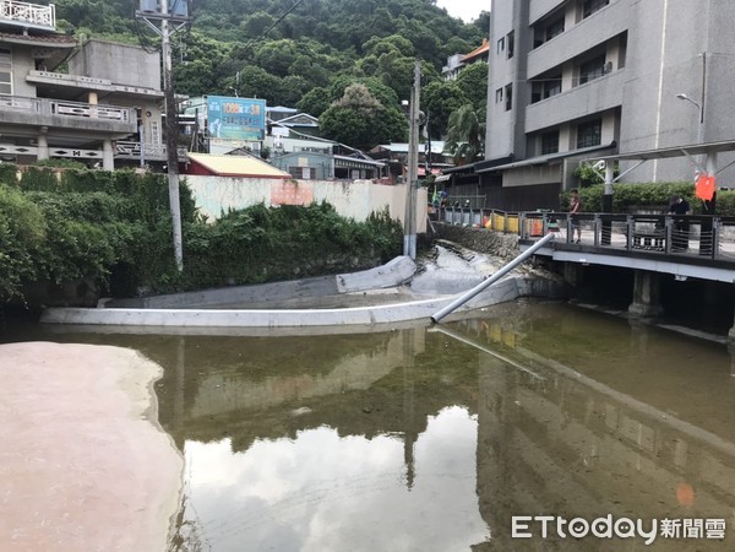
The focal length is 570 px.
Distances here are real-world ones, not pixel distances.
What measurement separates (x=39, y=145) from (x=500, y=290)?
21.7 metres

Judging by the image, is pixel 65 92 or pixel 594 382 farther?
pixel 65 92

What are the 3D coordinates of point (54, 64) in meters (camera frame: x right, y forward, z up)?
(-16.55, 30.20, 11.17)

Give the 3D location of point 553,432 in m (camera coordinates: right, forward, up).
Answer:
(2.93, 9.02, -2.46)

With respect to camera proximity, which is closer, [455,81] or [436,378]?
[436,378]

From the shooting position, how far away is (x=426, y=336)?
15.8 m

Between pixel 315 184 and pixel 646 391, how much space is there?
15.1 m

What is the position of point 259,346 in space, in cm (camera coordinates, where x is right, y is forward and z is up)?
(-271, 1430, -176)

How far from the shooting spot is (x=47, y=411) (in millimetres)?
8719

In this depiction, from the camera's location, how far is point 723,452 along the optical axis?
818 cm

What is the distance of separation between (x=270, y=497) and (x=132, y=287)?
1361 cm

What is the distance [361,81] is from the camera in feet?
192

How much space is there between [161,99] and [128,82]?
2.19 metres

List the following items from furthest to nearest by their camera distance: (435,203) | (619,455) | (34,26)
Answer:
(435,203) → (34,26) → (619,455)

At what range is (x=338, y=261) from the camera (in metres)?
22.9

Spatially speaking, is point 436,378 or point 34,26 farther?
point 34,26

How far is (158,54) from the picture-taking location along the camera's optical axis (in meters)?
31.7

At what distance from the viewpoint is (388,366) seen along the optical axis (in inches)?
508

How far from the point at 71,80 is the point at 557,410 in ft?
90.1

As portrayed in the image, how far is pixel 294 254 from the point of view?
71.5 ft

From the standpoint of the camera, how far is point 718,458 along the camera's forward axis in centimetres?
801

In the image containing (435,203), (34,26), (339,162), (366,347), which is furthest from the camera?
(339,162)

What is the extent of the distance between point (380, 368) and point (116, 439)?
20.0 ft
